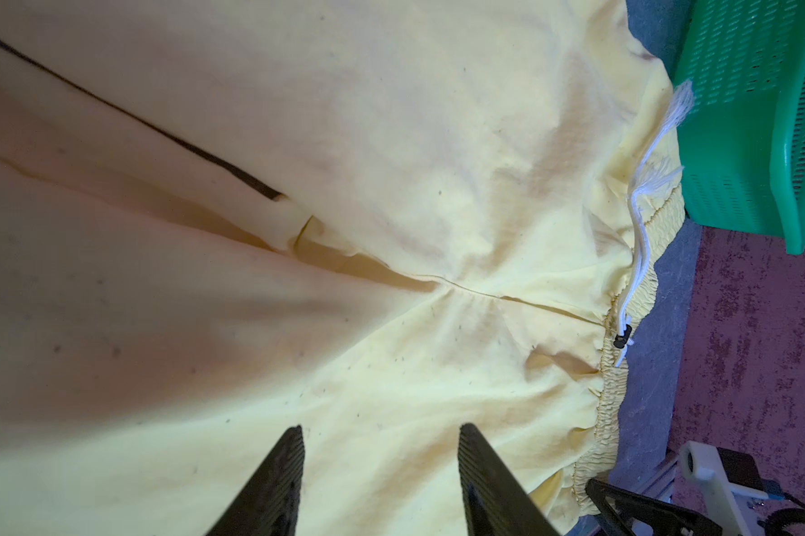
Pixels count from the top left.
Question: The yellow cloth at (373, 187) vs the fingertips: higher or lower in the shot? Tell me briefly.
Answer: In the shot, the yellow cloth at (373, 187) appears higher than the fingertips.

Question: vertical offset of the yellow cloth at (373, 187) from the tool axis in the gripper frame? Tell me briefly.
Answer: It's 5.6 centimetres up in the gripper's frame.

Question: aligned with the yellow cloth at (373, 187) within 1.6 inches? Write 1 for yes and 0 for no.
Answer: 0

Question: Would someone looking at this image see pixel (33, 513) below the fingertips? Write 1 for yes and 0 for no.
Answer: 1.

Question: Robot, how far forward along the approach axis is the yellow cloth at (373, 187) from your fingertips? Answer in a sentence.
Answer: Only counting the approach direction, the yellow cloth at (373, 187) is forward of the fingertip plane by 8.0 centimetres.

